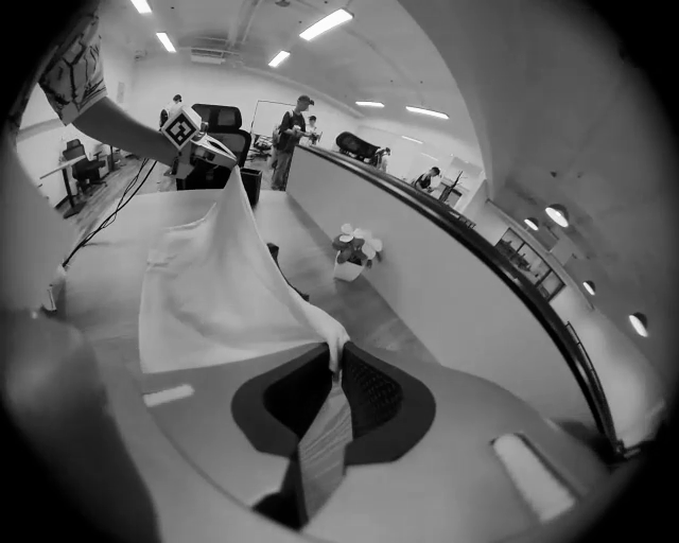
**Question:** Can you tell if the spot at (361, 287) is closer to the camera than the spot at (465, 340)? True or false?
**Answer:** False.

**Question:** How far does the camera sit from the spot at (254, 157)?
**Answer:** Approximately 380.1 cm.

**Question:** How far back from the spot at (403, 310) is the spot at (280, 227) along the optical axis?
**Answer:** Approximately 12.8 cm.

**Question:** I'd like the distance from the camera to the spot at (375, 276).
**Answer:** Approximately 44.3 cm.

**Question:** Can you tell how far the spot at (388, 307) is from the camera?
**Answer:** Approximately 41.3 cm.

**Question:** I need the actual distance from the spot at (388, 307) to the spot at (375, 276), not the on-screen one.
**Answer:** Approximately 9.3 cm.

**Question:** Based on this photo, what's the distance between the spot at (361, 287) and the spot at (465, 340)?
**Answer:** Approximately 28.1 cm.

